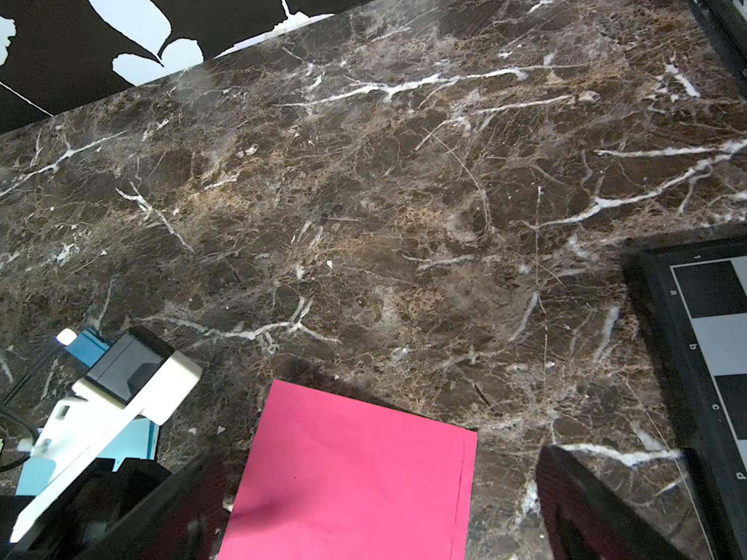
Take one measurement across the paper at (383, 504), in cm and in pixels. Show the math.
Actual size ≈ 15.6 cm
Edge pixels: (245, 469), (467, 526)
Size in the image = √((467 - 245)² + (526 - 469)²) = 229 px
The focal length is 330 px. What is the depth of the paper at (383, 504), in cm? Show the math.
Depth = focal length · actual size / size in the image = 330 · 15.6 / 229 = 22.5 cm
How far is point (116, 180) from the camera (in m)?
0.431
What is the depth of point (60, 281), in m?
0.397
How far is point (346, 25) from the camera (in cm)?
41.8
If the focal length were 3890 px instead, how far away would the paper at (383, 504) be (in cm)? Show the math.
Depth = focal length · actual size / size in the image = 3890 · 15.6 / 229 = 265.0 cm
